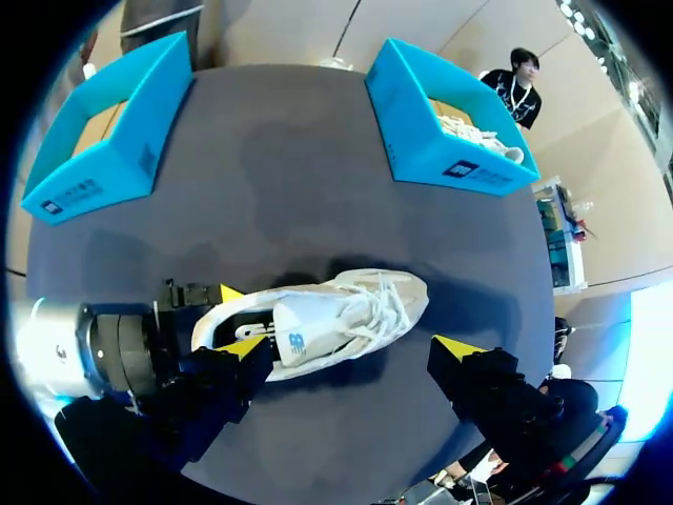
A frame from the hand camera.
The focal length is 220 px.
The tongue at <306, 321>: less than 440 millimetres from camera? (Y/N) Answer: Y
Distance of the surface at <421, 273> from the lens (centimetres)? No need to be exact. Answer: approximately 35 centimetres
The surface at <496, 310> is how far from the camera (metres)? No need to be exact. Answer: approximately 0.41 metres
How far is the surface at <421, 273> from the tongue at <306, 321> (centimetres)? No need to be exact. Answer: approximately 22 centimetres
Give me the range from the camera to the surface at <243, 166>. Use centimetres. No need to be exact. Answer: approximately 28 centimetres
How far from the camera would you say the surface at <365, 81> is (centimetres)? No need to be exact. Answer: approximately 40 centimetres
